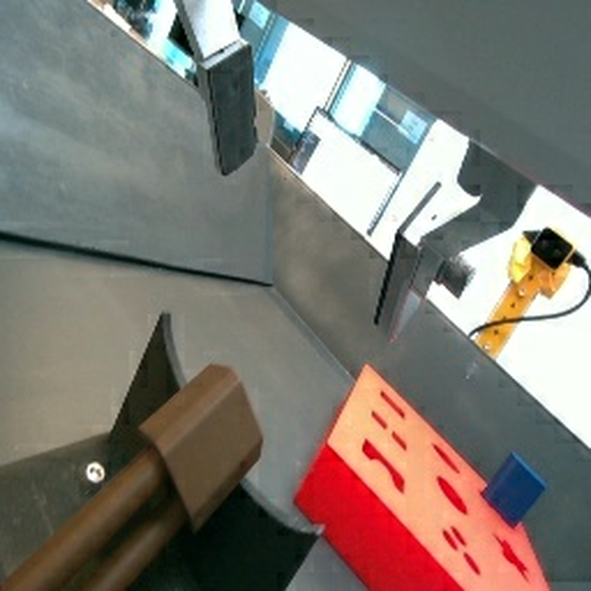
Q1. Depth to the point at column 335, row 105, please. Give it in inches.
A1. 143.5 in

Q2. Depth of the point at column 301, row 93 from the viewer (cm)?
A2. 389.2 cm

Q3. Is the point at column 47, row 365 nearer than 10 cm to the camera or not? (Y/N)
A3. N

